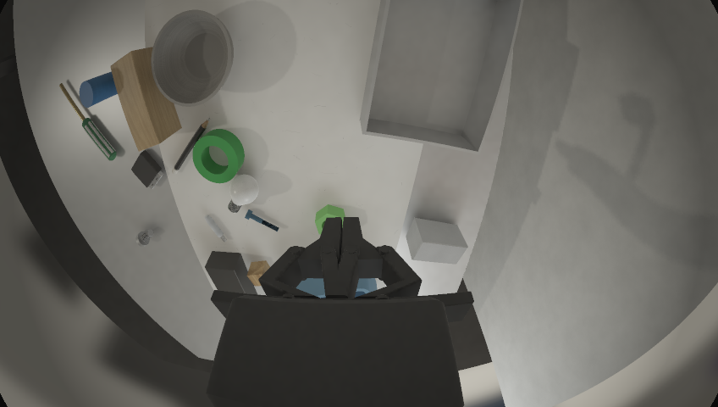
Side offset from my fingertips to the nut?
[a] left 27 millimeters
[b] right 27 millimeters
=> a
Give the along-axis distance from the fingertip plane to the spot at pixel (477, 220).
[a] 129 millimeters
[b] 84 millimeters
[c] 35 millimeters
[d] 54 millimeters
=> a
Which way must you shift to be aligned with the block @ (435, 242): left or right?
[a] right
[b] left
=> a
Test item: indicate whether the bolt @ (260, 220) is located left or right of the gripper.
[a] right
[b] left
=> b
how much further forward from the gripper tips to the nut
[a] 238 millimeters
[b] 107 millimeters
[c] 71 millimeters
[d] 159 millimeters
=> b
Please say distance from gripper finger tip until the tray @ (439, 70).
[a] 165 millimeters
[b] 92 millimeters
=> a
